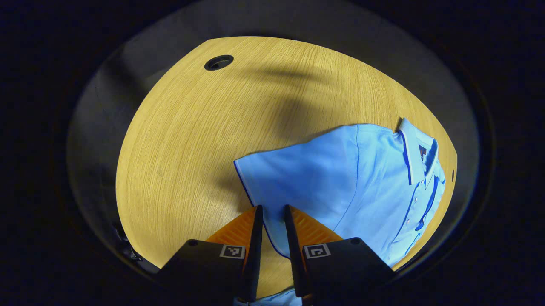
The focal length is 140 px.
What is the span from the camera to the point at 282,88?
0.170 metres

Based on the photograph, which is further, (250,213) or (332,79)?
(332,79)

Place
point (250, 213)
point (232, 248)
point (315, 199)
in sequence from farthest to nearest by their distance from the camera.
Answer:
point (315, 199) > point (250, 213) > point (232, 248)

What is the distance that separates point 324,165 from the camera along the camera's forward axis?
15.1 cm

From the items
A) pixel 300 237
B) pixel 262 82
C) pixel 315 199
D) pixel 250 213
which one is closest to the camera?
pixel 300 237

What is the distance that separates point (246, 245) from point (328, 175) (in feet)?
0.395

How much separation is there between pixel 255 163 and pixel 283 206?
0.064m

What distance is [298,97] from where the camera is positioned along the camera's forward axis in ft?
0.549

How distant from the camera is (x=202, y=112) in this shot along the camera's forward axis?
0.543 ft

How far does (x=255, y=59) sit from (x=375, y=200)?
1.041ft

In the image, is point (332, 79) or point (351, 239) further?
point (332, 79)

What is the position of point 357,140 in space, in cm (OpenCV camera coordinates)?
(11.2, -2.3, 15.2)

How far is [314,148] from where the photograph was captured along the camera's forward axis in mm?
155

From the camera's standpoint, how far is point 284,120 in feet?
0.535

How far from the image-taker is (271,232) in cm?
13.7

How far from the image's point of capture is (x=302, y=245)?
0.072m

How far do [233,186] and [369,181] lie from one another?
17.5 centimetres

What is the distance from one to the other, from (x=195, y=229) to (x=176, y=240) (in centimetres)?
6.2

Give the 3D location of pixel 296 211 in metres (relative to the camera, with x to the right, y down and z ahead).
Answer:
(0.025, 0.065, 0.127)

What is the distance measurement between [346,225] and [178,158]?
0.813 feet

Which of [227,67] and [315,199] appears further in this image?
[227,67]

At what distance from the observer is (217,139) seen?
15.9 cm

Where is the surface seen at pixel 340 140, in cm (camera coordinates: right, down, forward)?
(8.6, -2.3, 15.4)
